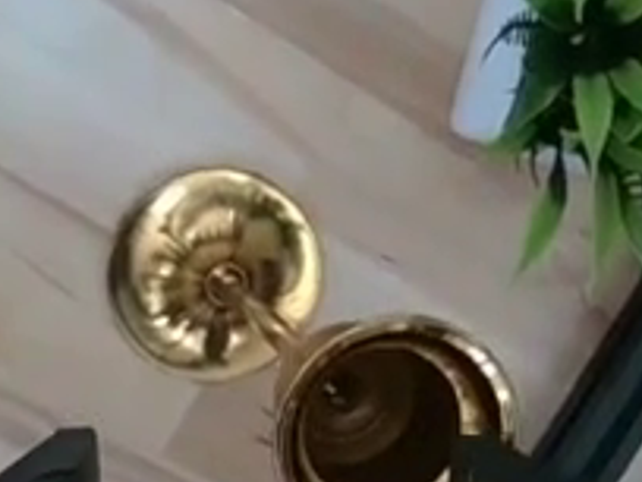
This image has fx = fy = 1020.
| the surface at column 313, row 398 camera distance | 0.317 meters |
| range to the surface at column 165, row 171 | 0.305 meters |
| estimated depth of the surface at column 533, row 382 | 0.333 meters |
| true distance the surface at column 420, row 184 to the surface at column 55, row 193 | 0.112 meters |
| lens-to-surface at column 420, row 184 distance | 0.322 meters |
